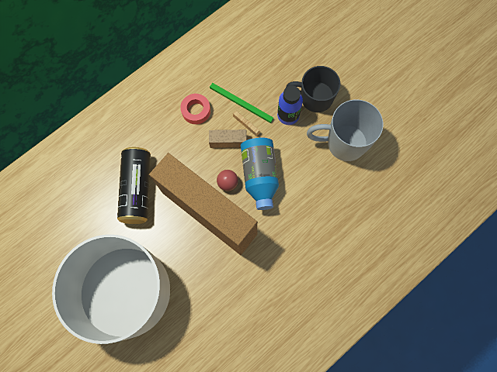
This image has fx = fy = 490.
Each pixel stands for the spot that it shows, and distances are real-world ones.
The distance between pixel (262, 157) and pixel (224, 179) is 79 millimetres.
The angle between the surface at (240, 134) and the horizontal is 0°.
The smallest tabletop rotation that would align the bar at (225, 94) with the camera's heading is 55°.
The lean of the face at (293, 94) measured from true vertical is 90°.
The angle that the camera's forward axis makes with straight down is 15°.
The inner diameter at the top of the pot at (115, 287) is 159 millimetres.
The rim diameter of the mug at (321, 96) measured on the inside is 67 millimetres.
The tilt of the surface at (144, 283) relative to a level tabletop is 0°.
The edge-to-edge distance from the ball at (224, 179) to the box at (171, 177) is 23 millimetres.
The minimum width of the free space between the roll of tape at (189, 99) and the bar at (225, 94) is 26 millimetres.
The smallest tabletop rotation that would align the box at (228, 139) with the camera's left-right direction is 1°.
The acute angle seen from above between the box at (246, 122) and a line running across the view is 43°.
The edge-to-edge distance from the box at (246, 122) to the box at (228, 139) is 10 millimetres.
